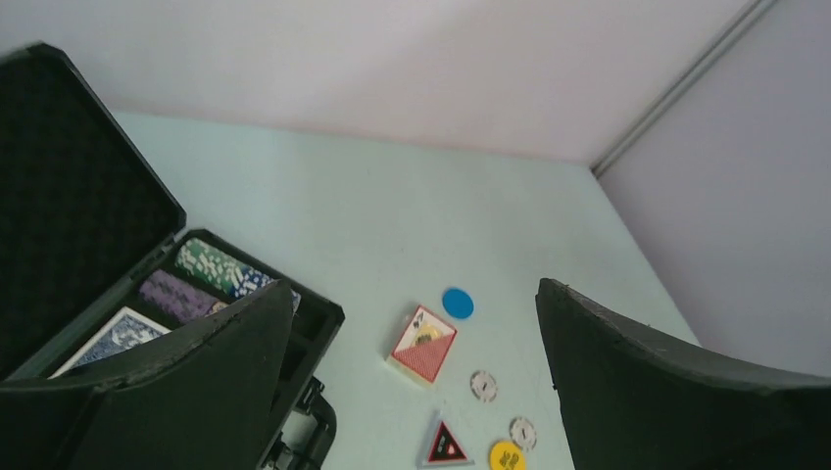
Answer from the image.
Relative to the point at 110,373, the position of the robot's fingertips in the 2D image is higher.
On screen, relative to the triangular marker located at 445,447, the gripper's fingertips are higher.
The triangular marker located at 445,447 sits 42.6 centimetres from the gripper's fingertips.
